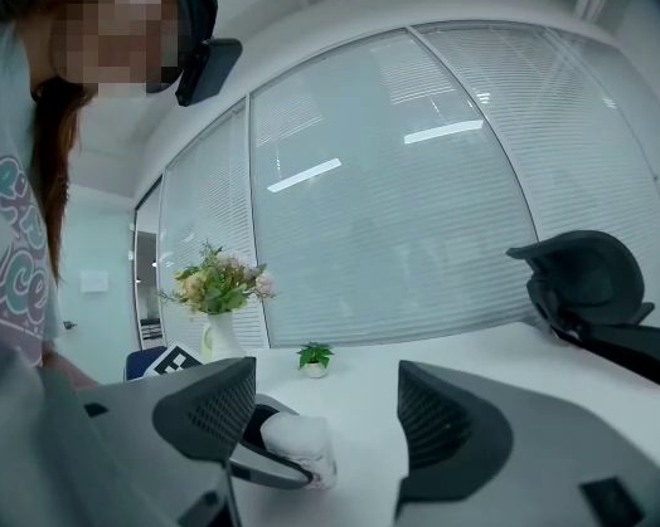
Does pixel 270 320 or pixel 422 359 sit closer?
pixel 422 359

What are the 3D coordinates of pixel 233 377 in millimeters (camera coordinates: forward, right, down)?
(66, -40, 48)

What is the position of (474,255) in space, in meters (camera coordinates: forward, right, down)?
(0.524, 0.458, -0.026)

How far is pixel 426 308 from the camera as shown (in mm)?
571

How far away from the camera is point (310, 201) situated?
0.746m

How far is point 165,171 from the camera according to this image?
4.345ft

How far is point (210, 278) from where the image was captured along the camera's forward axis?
1.146 feet

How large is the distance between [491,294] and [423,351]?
29.6 cm

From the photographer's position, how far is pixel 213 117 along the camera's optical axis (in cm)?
108.4

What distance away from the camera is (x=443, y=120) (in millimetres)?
565

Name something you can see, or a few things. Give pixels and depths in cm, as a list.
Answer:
- potted plant (314, 356): 42.2 cm
- container (297, 440): 14.6 cm

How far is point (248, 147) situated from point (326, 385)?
1.137 m

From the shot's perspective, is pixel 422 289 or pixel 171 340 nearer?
pixel 422 289

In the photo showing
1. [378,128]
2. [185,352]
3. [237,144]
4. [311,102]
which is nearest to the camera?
[185,352]

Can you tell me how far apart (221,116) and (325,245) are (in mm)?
1299

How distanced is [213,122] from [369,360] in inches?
68.31

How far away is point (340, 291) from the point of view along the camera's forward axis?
0.681 meters

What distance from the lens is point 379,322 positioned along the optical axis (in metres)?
0.623
